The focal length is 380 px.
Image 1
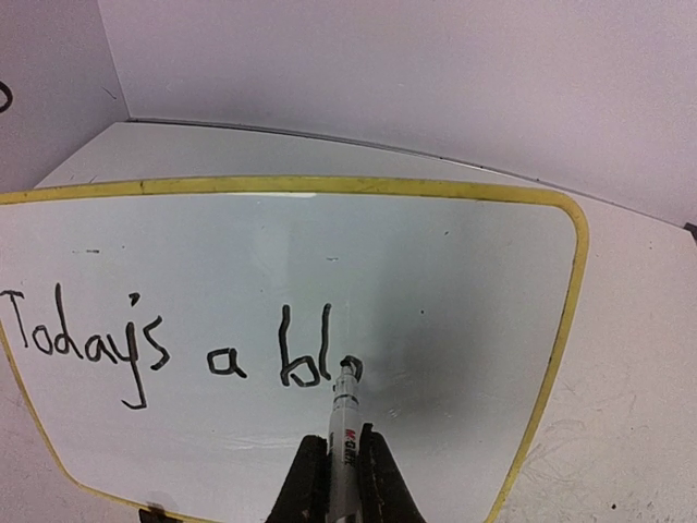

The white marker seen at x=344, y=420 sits 10.2 centimeters from the camera.
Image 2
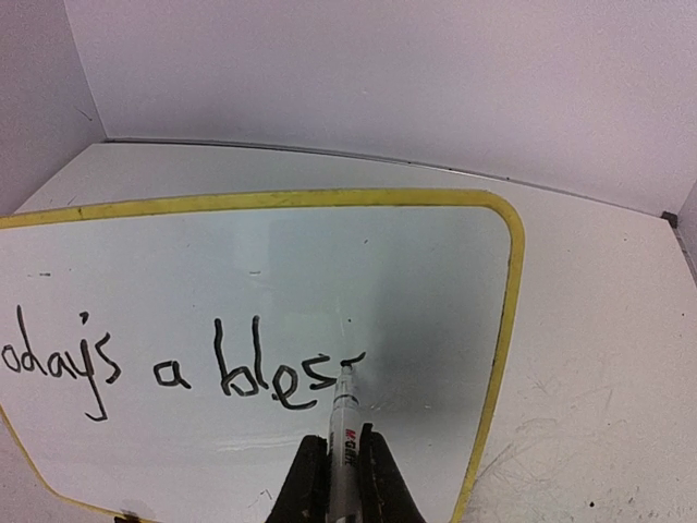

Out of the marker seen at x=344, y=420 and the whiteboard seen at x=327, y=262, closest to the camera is the marker.
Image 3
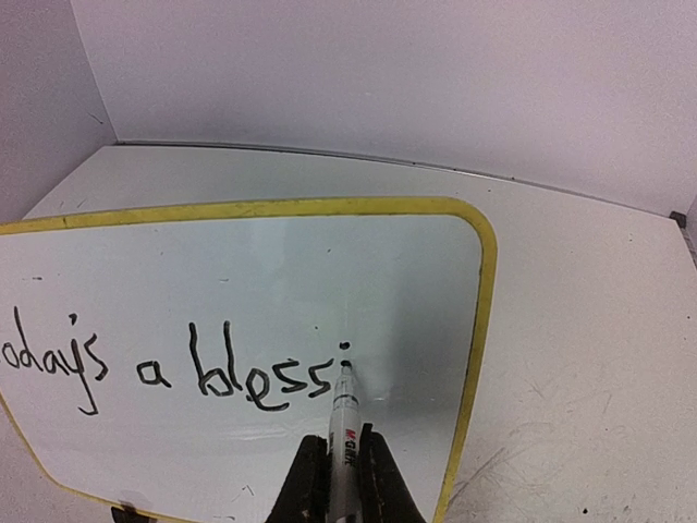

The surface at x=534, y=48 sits 37.4 centimeters from the camera.
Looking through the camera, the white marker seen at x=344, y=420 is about 10.2 centimeters away.
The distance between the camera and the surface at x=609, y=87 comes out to 36.2 centimeters.
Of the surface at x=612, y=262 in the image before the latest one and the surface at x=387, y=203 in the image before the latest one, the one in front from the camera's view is the surface at x=387, y=203 in the image before the latest one.
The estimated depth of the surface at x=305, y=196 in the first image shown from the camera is 12.6 centimeters.
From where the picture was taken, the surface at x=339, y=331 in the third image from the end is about 14.2 centimeters away.
